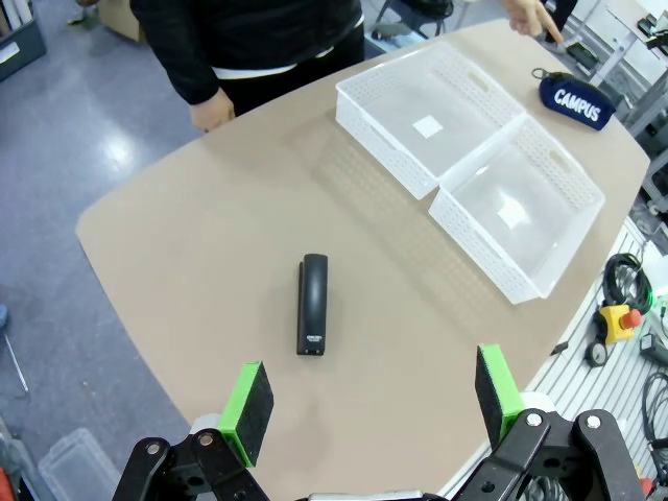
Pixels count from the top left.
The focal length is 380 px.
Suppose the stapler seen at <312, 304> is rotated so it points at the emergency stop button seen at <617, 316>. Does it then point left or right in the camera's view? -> Right.
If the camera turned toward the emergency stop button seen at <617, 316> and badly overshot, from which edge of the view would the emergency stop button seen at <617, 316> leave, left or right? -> Left.
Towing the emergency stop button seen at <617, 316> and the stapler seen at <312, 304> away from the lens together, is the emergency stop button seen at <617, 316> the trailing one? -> No.
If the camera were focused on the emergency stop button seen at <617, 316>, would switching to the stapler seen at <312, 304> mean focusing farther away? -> No.
